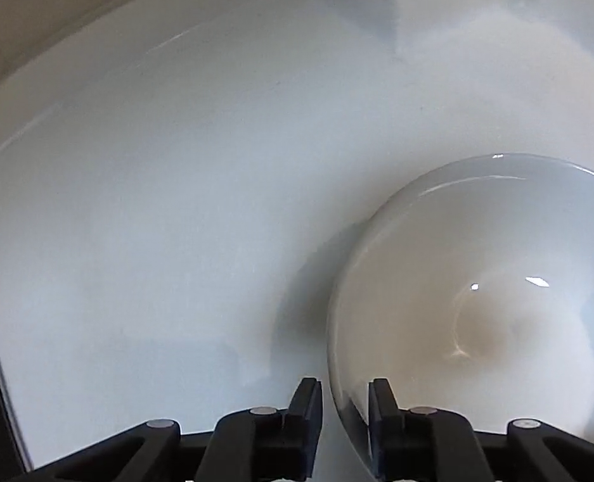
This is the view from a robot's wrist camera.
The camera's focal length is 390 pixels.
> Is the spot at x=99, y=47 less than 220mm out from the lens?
No.
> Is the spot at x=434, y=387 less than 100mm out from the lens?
No.
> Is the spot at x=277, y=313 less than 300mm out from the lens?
Yes.
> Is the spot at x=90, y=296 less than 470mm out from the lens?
Yes.
